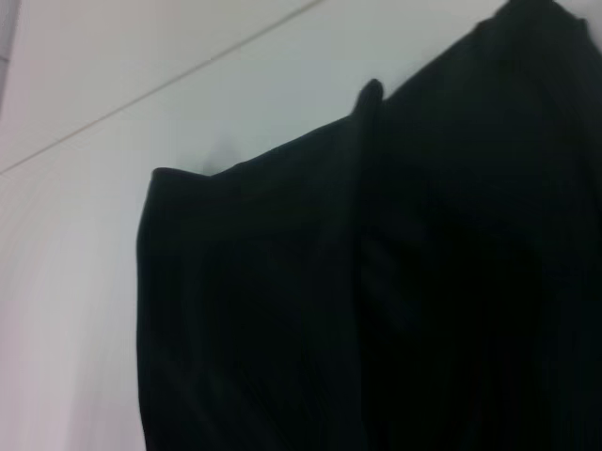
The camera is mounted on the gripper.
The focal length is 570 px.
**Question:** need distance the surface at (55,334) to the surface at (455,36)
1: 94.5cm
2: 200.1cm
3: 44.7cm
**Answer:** 3

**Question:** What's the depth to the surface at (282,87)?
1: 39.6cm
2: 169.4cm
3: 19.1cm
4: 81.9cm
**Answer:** 1

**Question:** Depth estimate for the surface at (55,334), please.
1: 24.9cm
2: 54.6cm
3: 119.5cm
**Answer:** 2

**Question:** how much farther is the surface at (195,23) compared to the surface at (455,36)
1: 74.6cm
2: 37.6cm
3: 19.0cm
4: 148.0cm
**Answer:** 3

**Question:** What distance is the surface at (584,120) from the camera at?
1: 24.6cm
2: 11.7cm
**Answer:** 1

